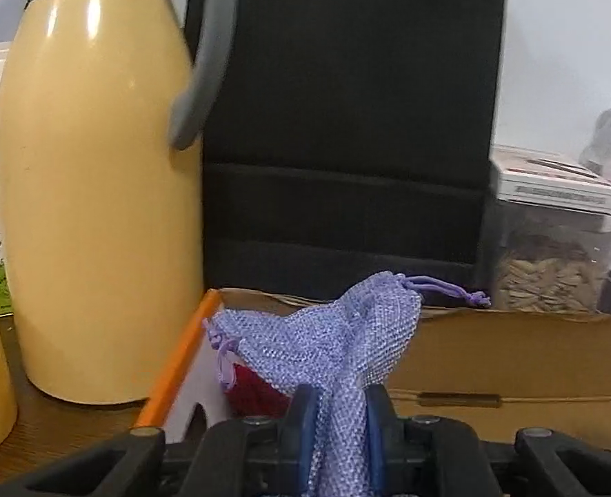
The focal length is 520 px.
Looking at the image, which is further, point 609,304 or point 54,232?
point 609,304

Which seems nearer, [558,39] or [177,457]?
[177,457]

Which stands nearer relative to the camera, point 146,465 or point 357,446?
point 146,465

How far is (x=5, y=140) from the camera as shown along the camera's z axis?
257mm

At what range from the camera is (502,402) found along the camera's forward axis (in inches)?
12.45

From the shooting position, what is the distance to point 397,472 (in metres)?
0.09

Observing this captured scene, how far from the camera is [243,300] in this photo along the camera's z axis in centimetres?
30.9

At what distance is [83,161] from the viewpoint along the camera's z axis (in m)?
0.25

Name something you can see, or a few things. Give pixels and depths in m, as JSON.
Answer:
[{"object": "open cardboard box", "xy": [518, 362], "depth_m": 0.311}, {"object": "yellow thermos", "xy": [97, 196], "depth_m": 0.262}, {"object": "lilac drawstring pouch", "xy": [332, 341], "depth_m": 0.165}]

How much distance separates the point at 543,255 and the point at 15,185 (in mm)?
383

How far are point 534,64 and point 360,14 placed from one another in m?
0.20

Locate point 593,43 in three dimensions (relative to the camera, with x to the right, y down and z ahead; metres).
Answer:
(0.288, -0.213, 0.435)

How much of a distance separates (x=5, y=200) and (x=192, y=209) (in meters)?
0.12

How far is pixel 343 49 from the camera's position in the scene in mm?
374

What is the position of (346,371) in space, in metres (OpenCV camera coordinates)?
(0.012, 0.035, 0.145)

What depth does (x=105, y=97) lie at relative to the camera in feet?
0.82

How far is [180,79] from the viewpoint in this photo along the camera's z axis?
0.28 m

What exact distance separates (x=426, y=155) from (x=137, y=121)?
22.0 centimetres
